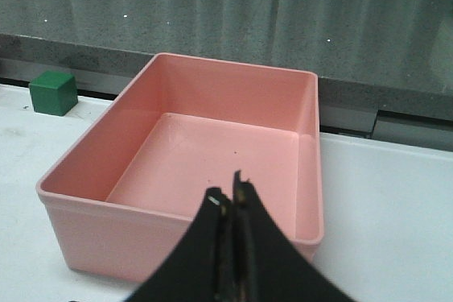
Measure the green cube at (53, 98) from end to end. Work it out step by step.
Physical size ≈ 6.7 cm
Opposite edges: (53, 72), (53, 114)
Size in pixels = 114 - 72 = 42 px
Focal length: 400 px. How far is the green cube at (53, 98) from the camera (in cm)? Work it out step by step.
Depth = focal length · physical size / size in pixels = 400 · 6.7 / 42 = 63.8 cm
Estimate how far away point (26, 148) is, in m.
0.538
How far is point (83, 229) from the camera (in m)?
0.338
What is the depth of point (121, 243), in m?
0.339
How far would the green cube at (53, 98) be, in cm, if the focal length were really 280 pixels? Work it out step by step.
Depth = focal length · physical size / size in pixels = 280 · 6.7 / 42 = 44.7 cm
